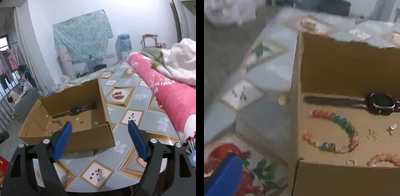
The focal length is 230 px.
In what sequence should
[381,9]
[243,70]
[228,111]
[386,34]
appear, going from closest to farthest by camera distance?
[228,111], [243,70], [386,34], [381,9]

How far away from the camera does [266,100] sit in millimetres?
351

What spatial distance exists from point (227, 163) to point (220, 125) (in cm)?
22.2

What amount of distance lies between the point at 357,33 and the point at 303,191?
518 mm

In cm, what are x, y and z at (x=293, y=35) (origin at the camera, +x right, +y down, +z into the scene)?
(-2.2, -14.9, 53.0)

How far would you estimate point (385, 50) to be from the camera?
33.9 cm

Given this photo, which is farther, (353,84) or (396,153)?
(353,84)

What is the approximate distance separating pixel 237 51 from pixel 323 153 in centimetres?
109.1

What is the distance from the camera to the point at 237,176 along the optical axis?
0.341 ft

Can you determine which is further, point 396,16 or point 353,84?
point 396,16

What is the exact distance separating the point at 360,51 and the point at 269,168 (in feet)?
0.710

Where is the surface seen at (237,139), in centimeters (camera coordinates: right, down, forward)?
(-8.6, 5.4, 29.0)

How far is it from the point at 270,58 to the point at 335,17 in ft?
1.074

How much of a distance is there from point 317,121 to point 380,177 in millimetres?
172

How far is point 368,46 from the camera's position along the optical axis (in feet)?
1.095

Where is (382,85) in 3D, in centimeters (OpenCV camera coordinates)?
(14.1, -2.2, 38.4)

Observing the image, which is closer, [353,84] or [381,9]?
[353,84]

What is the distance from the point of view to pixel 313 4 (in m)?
1.832

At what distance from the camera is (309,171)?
167 millimetres

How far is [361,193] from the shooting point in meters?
0.201

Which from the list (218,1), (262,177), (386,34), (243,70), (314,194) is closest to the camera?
(314,194)

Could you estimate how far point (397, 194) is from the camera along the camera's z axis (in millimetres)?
212

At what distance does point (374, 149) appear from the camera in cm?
31.3
